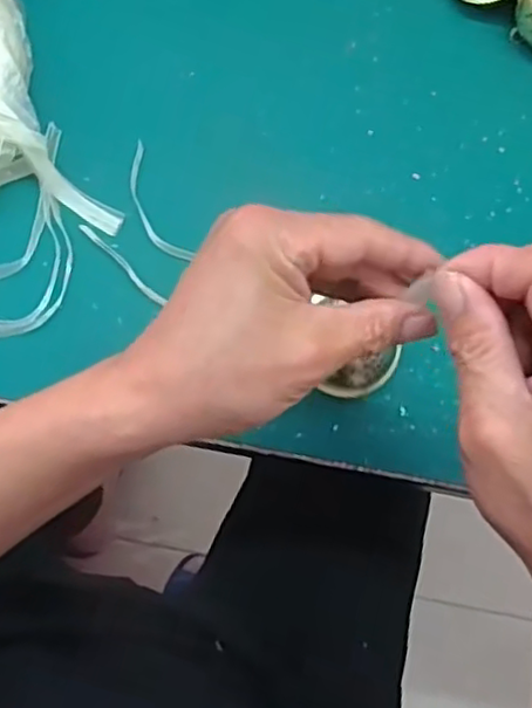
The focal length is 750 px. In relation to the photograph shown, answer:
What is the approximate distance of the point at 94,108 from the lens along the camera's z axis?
0.510m

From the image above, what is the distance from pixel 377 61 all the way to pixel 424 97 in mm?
44

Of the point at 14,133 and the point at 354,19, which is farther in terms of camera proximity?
the point at 354,19

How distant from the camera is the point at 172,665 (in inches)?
19.56

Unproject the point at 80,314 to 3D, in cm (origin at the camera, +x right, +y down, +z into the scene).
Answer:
(-12.0, -2.7, 47.4)

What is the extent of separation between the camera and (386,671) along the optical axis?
1.976 ft

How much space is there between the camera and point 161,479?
1237 mm

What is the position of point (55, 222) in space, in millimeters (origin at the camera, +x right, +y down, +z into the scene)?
(-137, -86, 473)

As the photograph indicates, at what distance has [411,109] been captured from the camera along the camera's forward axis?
0.538 m

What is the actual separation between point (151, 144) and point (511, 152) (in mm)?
256

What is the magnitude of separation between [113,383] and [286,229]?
3.69 inches

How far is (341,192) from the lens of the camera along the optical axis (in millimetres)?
508

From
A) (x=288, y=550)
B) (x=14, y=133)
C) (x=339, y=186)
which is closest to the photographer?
(x=14, y=133)

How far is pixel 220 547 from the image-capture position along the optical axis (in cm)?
65.7

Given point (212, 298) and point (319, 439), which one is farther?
point (319, 439)

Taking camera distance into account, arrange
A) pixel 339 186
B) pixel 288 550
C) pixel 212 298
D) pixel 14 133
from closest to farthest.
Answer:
pixel 212 298
pixel 14 133
pixel 339 186
pixel 288 550

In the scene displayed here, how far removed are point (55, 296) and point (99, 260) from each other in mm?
36

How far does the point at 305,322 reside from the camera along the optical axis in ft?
0.984

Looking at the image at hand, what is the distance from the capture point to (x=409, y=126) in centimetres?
53.4

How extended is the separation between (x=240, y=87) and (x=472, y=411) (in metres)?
0.336

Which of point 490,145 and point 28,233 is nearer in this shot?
point 28,233

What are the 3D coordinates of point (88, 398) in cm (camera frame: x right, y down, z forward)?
(-7.3, 1.7, 30.6)

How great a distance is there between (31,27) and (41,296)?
21.3 cm
